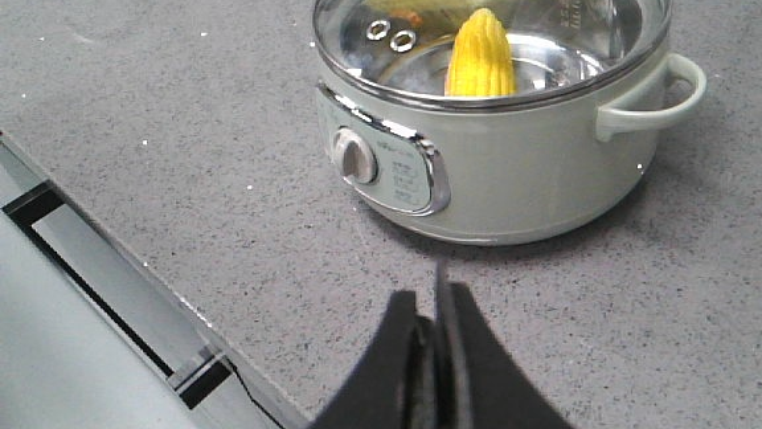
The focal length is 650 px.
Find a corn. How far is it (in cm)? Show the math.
Position in the image: (480, 72)
Edge pixels: (453, 52), (509, 52)
Apparent size = 509 - 453 = 56 px
Actual size ~ 4.2 cm
Distance = focal length * actual size / apparent size = 650 * 4.2 / 56 = 48.8 cm
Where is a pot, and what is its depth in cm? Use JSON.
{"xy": [521, 164], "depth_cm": 38.2}
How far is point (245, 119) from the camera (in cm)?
60.0
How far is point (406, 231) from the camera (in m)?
0.48
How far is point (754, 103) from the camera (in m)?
0.54
